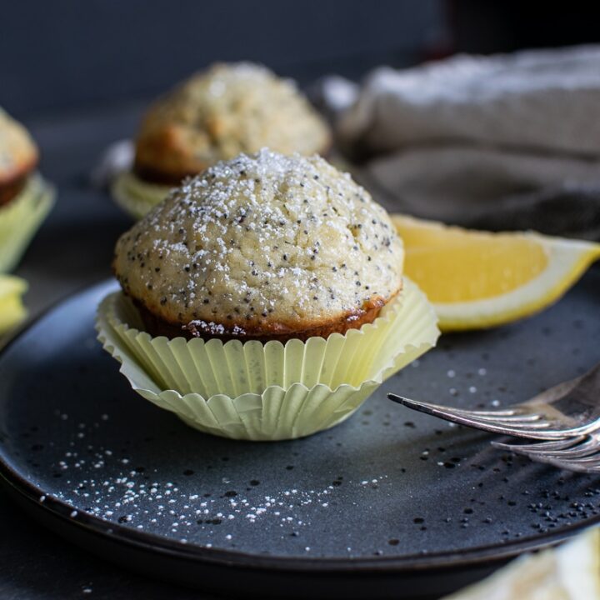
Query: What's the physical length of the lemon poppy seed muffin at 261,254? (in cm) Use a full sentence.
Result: Measured along its longest side, the lemon poppy seed muffin at 261,254 is about 6.8 centimetres.
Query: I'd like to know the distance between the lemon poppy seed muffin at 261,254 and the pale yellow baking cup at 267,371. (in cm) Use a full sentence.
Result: Between the lemon poppy seed muffin at 261,254 and the pale yellow baking cup at 267,371, the distance is 2.7 centimetres.
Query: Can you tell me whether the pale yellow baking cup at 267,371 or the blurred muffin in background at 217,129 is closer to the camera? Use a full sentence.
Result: In the depth comparison of the pale yellow baking cup at 267,371 and the blurred muffin in background at 217,129, the closer one is the pale yellow baking cup.
